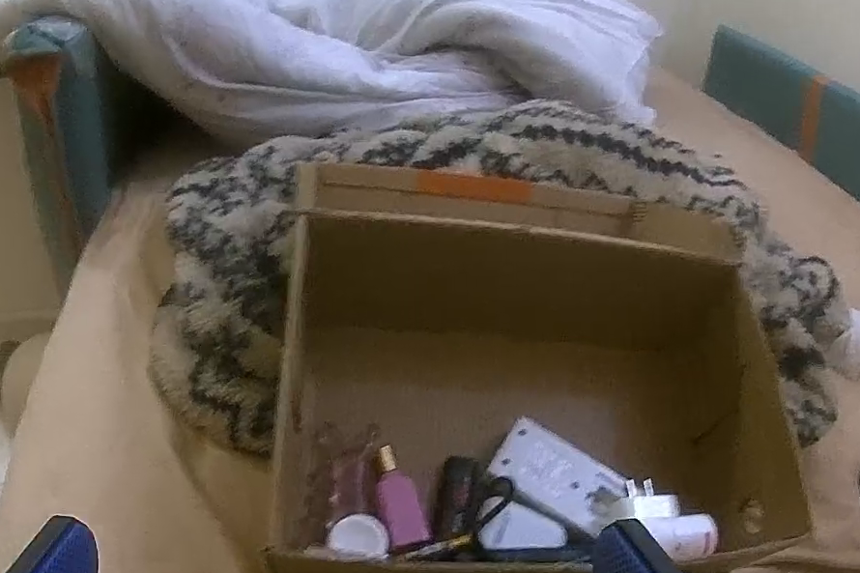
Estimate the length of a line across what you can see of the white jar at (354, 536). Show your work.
True span ~ 2.8 cm
Endpoints: (326, 536), (387, 536)
Span in the image = 387 - 326 = 61 px
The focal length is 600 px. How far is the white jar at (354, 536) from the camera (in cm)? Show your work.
Distance from the camera = focal length * true span / span in the image = 600 * 2.8 / 61 = 27.5 cm
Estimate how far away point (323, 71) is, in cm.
60.2
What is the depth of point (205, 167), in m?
0.56
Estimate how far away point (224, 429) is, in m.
0.36
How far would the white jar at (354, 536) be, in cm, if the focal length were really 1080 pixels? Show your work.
Distance from the camera = focal length * true span / span in the image = 1080 * 2.8 / 61 = 49.6 cm
